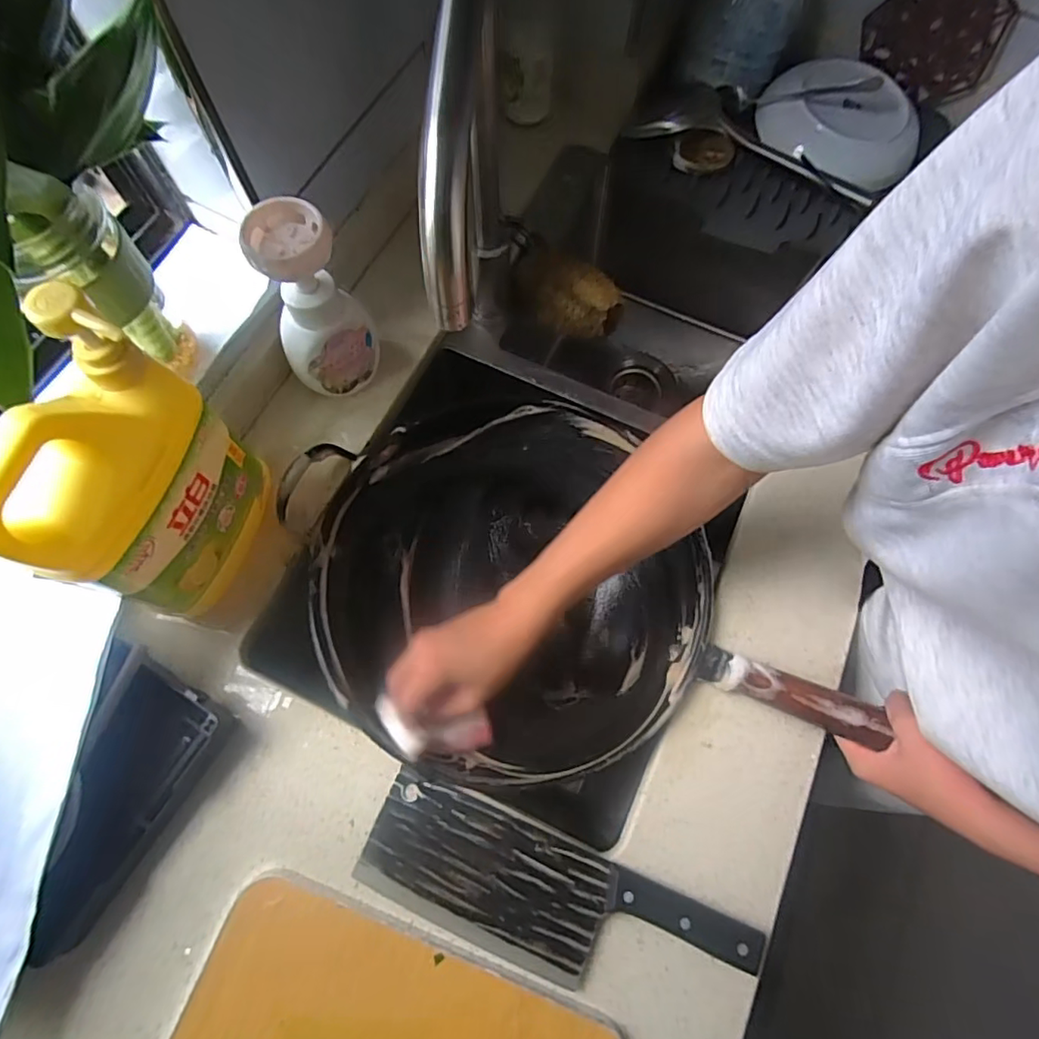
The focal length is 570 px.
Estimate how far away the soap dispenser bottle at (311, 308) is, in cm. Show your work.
Opposite edges: (270, 198), (352, 394)
Actual size ≈ 18.5 cm
Size in pixels = √((352 - 270)² + (394 - 198)²) = 212 px
Depth = focal length · actual size / size in pixels = 570 · 18.5 / 212 = 49.7 cm
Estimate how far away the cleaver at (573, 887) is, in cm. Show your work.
Opposite edges: (390, 792), (755, 975)
Actual size ≈ 30.1 cm
Size in pixels = √((755 - 390)² + (975 - 792)²) = 408 px
Depth = focal length · actual size / size in pixels = 570 · 30.1 / 408 = 42.1 cm
